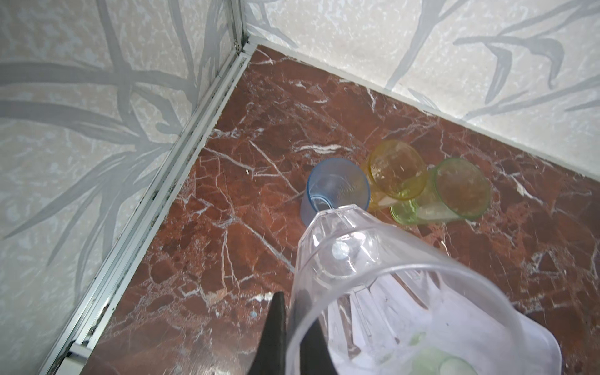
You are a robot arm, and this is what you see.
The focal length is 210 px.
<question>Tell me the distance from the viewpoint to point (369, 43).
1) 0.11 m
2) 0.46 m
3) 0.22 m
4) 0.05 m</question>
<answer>2) 0.46 m</answer>
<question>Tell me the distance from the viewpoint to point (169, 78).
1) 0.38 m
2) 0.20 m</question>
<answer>1) 0.38 m</answer>
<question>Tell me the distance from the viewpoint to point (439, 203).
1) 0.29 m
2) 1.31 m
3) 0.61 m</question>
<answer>1) 0.29 m</answer>
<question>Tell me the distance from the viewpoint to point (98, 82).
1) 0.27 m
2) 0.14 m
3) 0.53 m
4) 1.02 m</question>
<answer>1) 0.27 m</answer>
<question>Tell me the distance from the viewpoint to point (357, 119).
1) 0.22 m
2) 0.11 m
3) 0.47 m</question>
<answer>3) 0.47 m</answer>
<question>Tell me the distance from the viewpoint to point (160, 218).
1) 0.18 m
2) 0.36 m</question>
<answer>2) 0.36 m</answer>
